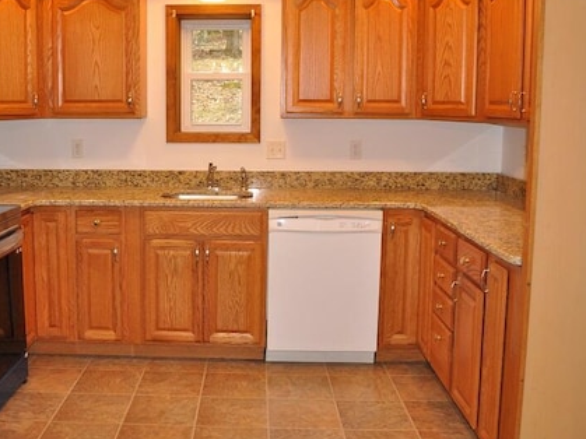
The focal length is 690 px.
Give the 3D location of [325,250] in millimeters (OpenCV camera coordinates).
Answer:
(169, 167, 3733)

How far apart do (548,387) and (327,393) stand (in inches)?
53.2

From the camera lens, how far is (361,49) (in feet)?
12.7

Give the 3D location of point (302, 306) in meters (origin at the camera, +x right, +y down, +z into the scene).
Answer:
(0.05, 0.47, 3.78)

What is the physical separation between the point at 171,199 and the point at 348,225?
3.21 ft

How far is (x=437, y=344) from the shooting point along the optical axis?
137 inches

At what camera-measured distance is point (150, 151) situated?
4.21 metres

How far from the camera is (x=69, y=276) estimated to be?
12.2ft

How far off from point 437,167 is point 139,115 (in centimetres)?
182

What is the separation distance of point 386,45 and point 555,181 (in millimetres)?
1875

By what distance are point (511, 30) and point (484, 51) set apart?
329mm

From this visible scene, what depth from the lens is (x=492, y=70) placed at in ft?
11.4

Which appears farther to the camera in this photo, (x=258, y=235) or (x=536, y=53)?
(x=258, y=235)

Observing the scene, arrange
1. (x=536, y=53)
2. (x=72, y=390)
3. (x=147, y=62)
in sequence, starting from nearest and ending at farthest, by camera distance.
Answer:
(x=536, y=53)
(x=72, y=390)
(x=147, y=62)

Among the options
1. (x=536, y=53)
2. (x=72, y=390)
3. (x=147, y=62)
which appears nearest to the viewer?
(x=536, y=53)

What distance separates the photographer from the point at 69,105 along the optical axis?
3853 mm

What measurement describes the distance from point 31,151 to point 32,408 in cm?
170

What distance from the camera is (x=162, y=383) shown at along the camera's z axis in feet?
11.6

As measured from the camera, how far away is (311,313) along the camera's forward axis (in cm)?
379

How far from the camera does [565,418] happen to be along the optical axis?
2.37 meters

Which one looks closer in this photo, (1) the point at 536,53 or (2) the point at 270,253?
(1) the point at 536,53

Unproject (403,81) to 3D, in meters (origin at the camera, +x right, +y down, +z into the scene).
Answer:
(0.62, -0.77, 3.91)

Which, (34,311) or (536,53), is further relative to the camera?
(34,311)
